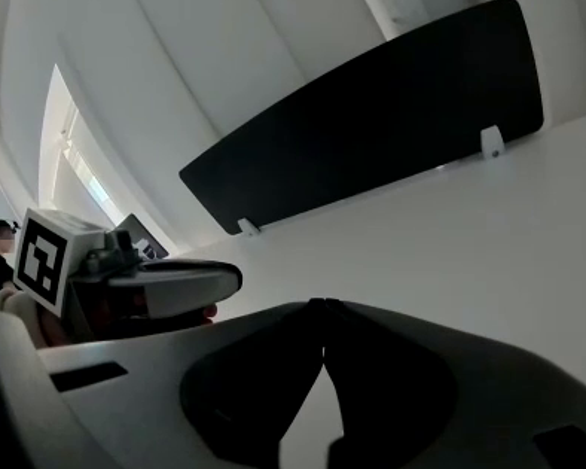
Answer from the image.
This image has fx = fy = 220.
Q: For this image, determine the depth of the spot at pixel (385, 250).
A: 33.7 centimetres
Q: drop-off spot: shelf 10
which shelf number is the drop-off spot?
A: the drop-off spot is shelf 10.
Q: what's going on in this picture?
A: a gripper with dark fingers is over a plain white surface, with a dark panel clipped along its far edge and another handheld device with a square marker cube on the left.
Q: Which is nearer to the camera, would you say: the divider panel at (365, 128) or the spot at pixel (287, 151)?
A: The divider panel at (365, 128)
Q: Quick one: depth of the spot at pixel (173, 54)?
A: 45.9 centimetres
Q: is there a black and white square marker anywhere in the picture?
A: yes, on the left
